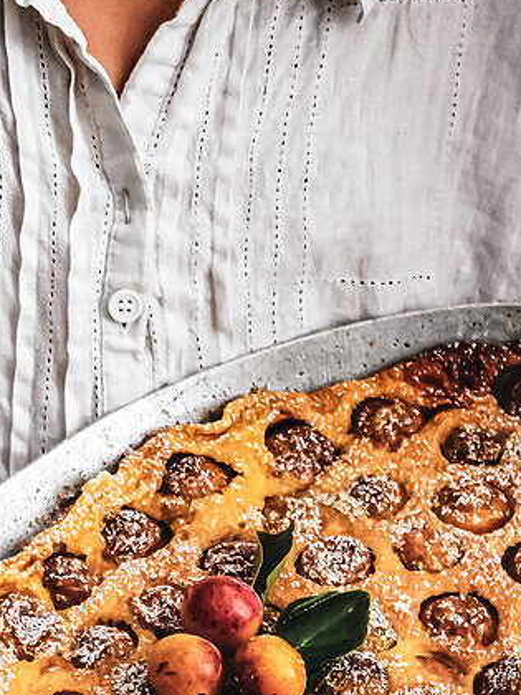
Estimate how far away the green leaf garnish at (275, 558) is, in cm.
84.6
